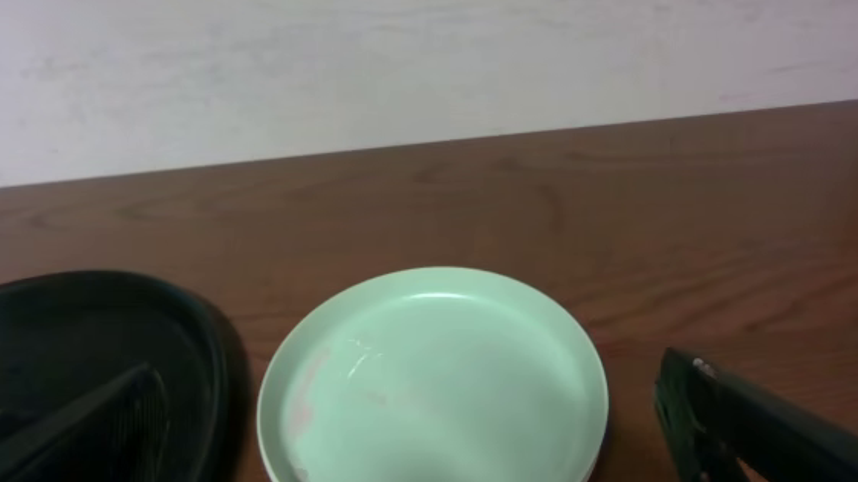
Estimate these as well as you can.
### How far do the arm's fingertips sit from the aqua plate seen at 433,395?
Roughly 8.1 in.

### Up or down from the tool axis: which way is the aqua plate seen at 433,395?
Down.

